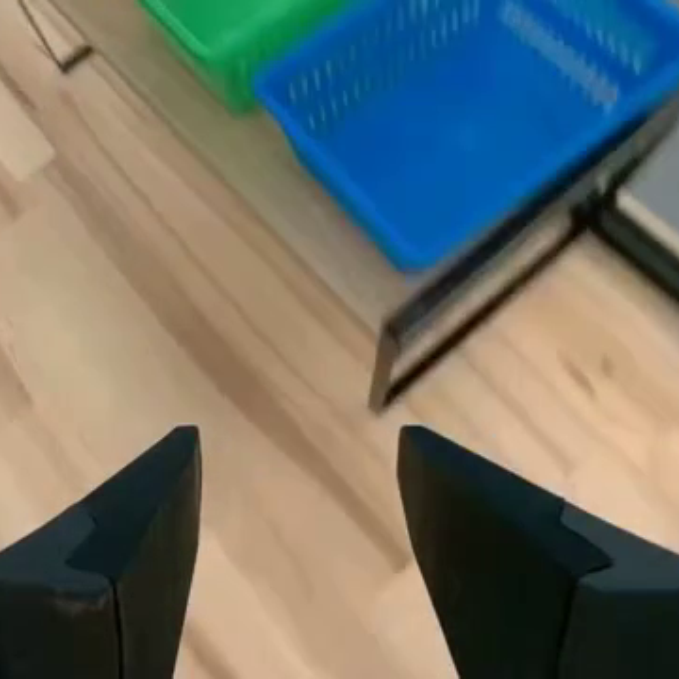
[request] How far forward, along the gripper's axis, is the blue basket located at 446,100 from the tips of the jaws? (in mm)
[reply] The blue basket located at 446,100: 229 mm.
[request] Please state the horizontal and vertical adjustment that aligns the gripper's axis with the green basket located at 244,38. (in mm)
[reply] Go 14 mm to the left and 87 mm up.
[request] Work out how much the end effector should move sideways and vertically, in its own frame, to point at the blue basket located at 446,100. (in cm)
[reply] Aligning the claw with the blue basket located at 446,100 in the gripper frame takes 8.6 cm to the right and 6.2 cm up.
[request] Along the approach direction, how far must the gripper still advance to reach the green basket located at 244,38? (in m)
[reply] 0.206 m along the approach axis.
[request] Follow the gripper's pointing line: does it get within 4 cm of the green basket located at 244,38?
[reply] no
